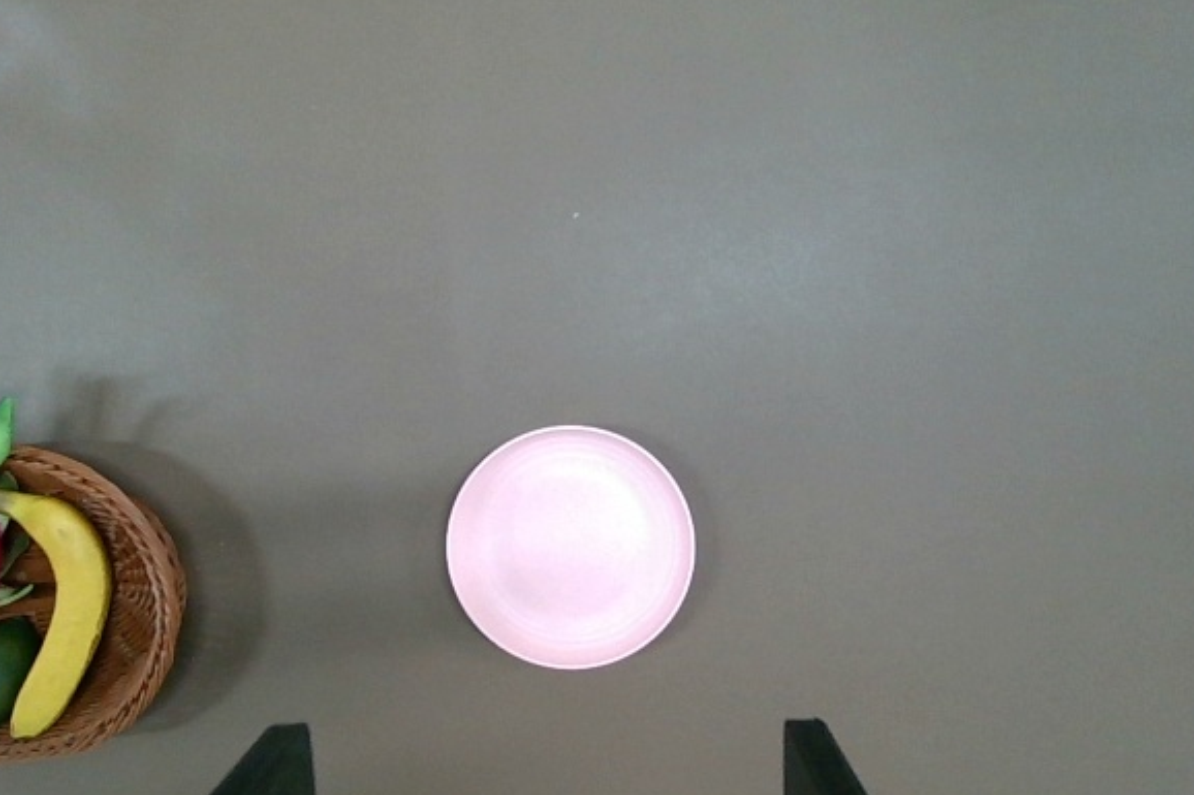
Ignoring horizontal offset, is the pink plate located at x=571, y=525 down or up from the wicker basket located at x=135, y=653 in the frame?
A: down
B: up
-> B
Is the 33 centimetres opening of the gripper wide enough for the pink plate located at x=571, y=525?
A: No
B: Yes
-> B
In terms of the image's left and right, which way does the pink plate located at x=571, y=525 go to reach the banana?
A: right
B: left
-> B
Across the image, toward the pink plate located at x=571, y=525, which way does the wicker basket located at x=135, y=653 need to go? Left or right?
A: right
B: left
-> A
In the image, to move the banana to the wicker basket located at x=135, y=653, is the direction down or up?
A: down
B: up
-> A
